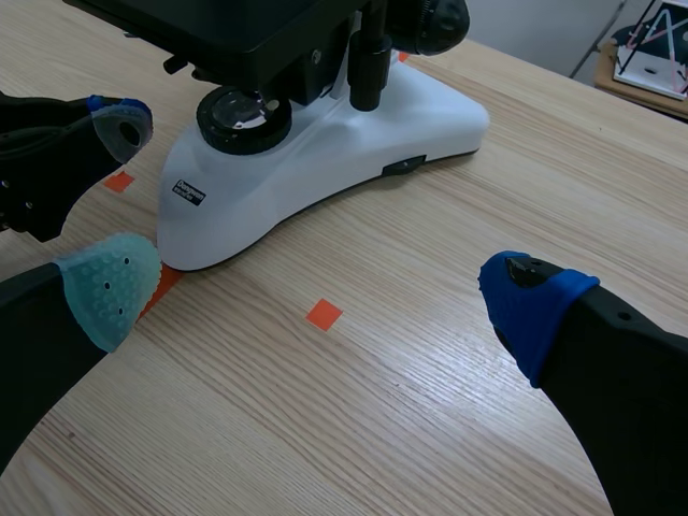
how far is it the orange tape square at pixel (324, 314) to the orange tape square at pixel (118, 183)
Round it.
21 cm.
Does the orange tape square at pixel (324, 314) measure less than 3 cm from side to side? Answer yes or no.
Yes.
